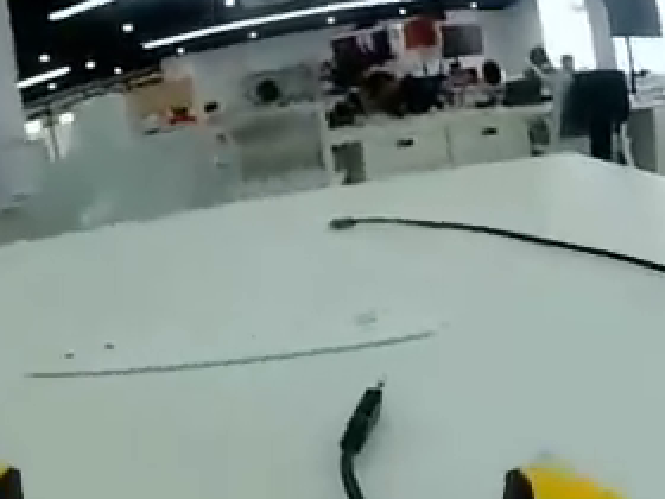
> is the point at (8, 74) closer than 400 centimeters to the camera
Yes.
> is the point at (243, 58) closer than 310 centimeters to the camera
No.
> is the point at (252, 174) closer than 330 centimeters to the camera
Yes.
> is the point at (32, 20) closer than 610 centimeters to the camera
Yes.
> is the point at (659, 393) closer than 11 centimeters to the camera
No.
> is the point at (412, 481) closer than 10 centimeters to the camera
No.
